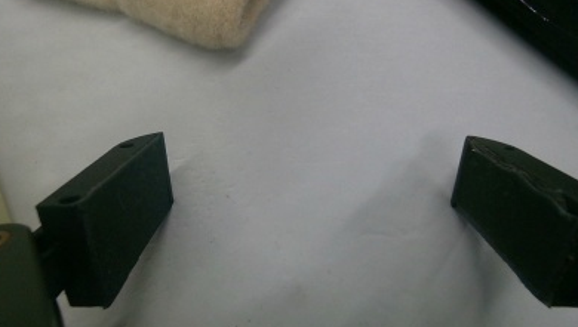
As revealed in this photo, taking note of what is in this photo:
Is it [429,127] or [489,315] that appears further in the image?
[429,127]

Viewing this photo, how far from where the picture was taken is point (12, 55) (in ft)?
0.390

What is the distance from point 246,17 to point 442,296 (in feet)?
0.361

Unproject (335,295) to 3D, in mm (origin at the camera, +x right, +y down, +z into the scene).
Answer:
(13, 36, 89)

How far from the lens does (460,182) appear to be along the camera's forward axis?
0.088 metres

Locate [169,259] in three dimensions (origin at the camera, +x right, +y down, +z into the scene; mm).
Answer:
(-34, 27, 91)

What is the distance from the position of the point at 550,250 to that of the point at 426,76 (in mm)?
79

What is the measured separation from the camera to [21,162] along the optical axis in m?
0.101

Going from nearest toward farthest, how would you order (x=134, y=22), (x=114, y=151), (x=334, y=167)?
(x=114, y=151)
(x=334, y=167)
(x=134, y=22)

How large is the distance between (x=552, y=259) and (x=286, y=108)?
0.272ft

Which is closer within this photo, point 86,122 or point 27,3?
point 86,122

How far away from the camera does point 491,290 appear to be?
91mm

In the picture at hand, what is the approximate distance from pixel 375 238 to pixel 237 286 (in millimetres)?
42

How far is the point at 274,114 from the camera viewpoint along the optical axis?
0.369 feet

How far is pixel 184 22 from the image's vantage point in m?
0.111

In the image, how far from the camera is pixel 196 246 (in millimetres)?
93

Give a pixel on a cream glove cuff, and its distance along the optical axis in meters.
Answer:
[193,5], 0.108 meters

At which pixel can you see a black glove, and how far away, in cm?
[549,25], 12.8 cm

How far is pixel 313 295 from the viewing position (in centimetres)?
8.9
